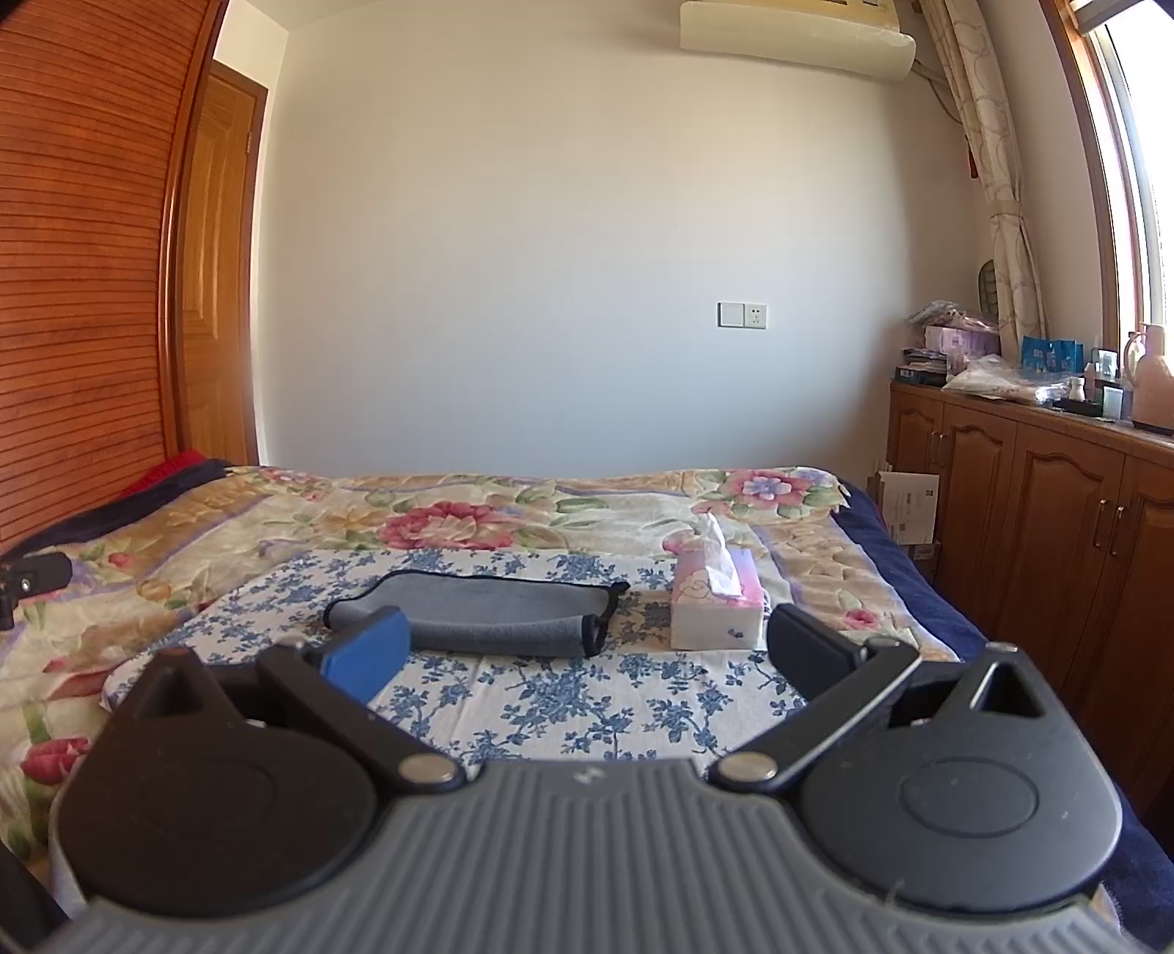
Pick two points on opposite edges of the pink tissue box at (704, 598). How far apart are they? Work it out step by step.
True span: about 8.8 cm
Opposite edges: (671, 598), (763, 598)
Apparent span = 763 - 671 = 92 px
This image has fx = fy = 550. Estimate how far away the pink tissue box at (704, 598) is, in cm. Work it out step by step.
Distance from the camera = focal length * true span / apparent span = 550 * 8.8 / 92 = 52.6 cm
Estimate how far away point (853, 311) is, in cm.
168.7
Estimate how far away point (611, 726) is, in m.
0.392
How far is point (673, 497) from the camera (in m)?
1.049
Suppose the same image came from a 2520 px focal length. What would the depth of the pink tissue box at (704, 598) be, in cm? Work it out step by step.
Distance from the camera = focal length * true span / apparent span = 2520 * 8.8 / 92 = 241.0 cm
